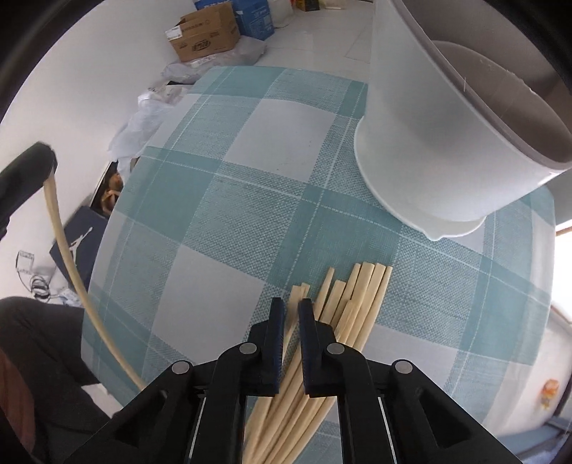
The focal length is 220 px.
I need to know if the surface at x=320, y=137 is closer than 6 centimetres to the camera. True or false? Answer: False
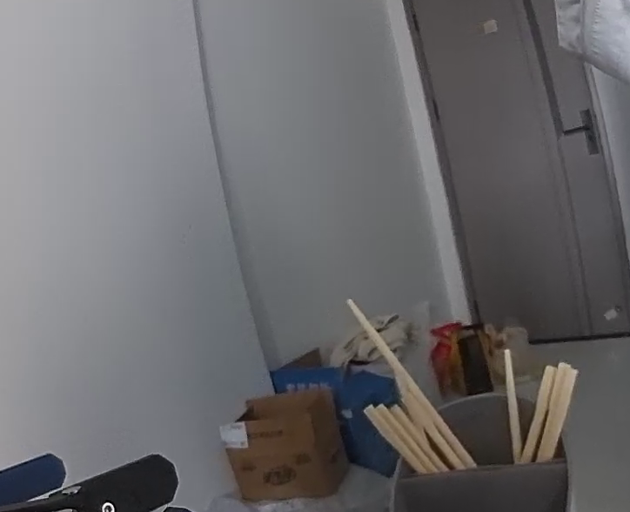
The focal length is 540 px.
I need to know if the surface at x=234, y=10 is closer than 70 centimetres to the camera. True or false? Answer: False
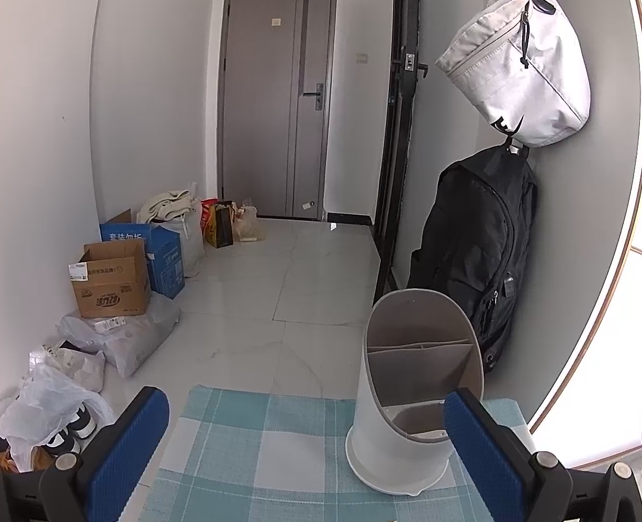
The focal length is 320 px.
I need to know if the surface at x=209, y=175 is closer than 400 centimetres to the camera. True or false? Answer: True
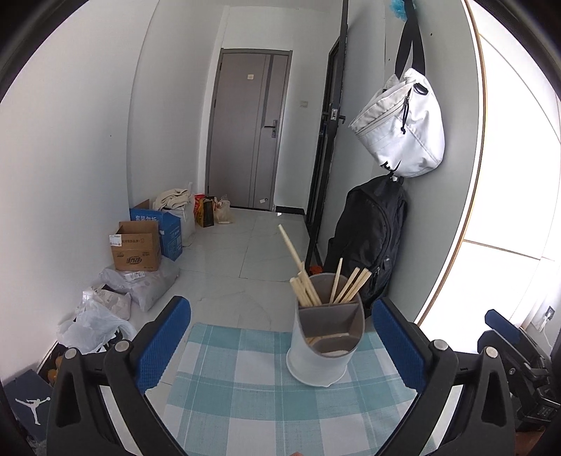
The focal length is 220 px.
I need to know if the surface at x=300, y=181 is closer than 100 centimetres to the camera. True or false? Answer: False
